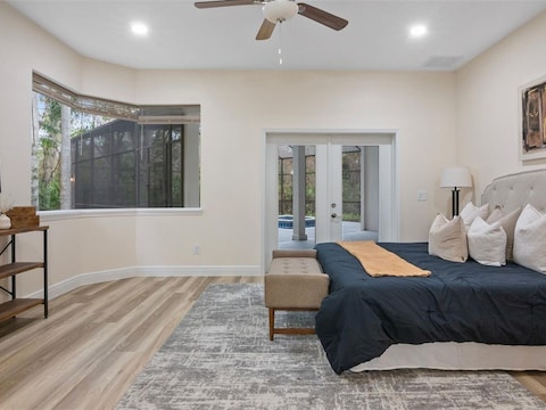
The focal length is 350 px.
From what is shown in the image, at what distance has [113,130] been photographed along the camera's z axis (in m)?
4.72

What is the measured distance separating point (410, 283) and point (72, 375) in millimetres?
2184

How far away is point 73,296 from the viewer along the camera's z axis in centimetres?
383

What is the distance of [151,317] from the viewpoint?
319 centimetres

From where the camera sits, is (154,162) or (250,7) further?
(154,162)

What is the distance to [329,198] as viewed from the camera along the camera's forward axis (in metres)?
4.99

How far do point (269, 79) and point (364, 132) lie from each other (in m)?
1.52

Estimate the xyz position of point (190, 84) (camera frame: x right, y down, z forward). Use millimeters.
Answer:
(-1139, -1657, 4825)

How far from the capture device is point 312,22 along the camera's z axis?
349 centimetres

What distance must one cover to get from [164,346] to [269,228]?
2673 millimetres

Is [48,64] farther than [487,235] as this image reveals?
Yes

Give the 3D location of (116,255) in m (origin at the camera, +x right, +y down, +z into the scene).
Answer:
(-2.08, 0.67, 4.64)

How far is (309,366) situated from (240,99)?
144 inches

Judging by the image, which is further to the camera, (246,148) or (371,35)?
(246,148)

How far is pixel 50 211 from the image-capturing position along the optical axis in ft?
12.8

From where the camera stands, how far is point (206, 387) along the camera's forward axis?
2.01m

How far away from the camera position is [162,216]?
4847 mm

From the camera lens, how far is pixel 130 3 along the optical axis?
318cm

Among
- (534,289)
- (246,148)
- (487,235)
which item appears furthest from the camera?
(246,148)

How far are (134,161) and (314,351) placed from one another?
144 inches

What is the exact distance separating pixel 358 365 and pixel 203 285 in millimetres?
2604

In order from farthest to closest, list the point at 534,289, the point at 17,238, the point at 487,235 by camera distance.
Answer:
the point at 17,238 → the point at 487,235 → the point at 534,289

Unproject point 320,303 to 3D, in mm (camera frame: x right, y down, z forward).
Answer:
(342, 712, 2526)
